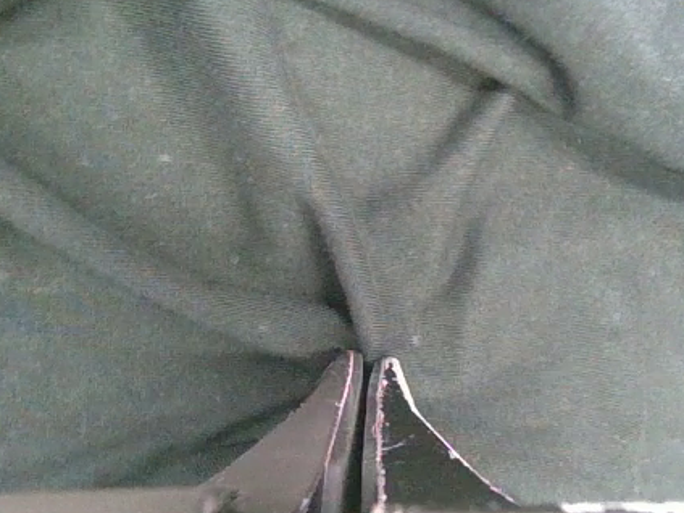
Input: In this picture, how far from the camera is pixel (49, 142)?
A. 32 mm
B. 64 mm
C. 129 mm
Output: C. 129 mm
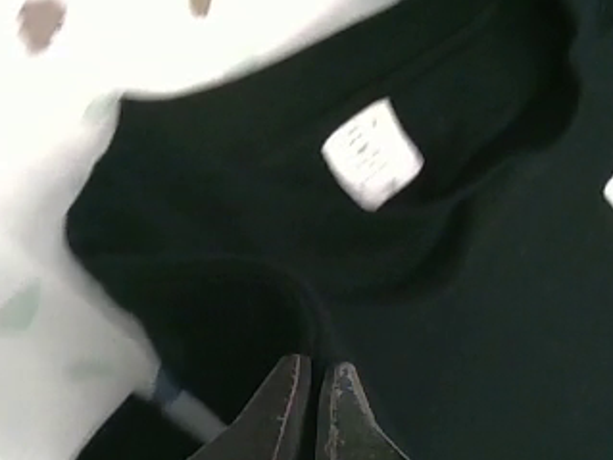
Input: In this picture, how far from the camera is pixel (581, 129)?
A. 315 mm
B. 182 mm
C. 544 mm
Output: A. 315 mm
